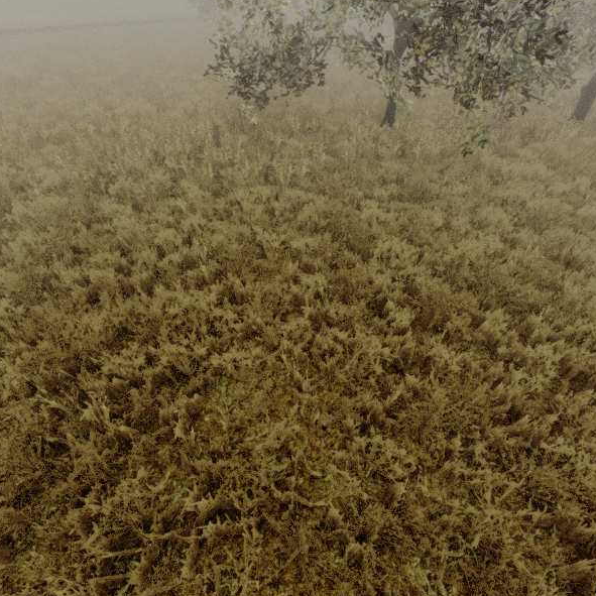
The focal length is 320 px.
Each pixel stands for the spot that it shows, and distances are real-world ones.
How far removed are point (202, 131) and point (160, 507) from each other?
378 inches

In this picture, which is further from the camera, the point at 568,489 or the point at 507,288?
the point at 507,288

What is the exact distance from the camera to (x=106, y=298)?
14.9 feet

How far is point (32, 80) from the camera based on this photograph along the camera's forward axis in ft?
45.2

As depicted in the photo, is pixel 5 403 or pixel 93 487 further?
pixel 5 403

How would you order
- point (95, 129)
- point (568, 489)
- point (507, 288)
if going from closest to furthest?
point (568, 489)
point (507, 288)
point (95, 129)

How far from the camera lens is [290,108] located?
10861mm

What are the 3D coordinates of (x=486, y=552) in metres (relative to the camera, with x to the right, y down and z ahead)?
(1.52, 2.04, 2.63)

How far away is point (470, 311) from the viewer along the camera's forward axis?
4745 mm

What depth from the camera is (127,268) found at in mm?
5402

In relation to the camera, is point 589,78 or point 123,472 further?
point 589,78

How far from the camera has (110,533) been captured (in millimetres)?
2700

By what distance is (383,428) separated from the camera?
11.8 ft

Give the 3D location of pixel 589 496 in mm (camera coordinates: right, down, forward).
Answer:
(2742, 1864, 3048)

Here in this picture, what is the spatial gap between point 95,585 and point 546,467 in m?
3.78

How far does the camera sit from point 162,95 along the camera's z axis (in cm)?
1231

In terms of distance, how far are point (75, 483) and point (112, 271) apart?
314 centimetres

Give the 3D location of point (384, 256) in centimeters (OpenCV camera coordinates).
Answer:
(145, -70, 536)

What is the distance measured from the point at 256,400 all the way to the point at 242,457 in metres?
0.58

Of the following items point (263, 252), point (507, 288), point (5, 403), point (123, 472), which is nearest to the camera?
point (123, 472)

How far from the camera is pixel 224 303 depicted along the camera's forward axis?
4761 mm

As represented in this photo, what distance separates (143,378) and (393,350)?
304 centimetres
